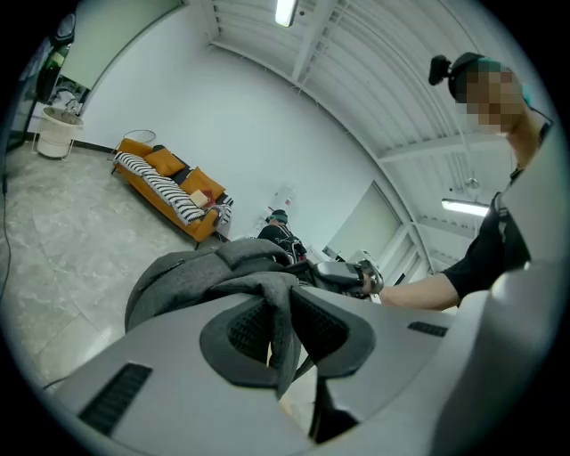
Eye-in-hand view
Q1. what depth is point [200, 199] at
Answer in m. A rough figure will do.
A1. I'd say 1.4 metres.

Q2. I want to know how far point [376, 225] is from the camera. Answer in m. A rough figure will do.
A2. The camera is 2.4 metres from point [376, 225].

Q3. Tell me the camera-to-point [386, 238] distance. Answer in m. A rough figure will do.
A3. Approximately 2.6 metres.

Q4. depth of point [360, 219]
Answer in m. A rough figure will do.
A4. Its depth is about 2.3 metres.

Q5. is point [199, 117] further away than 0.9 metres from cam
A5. yep

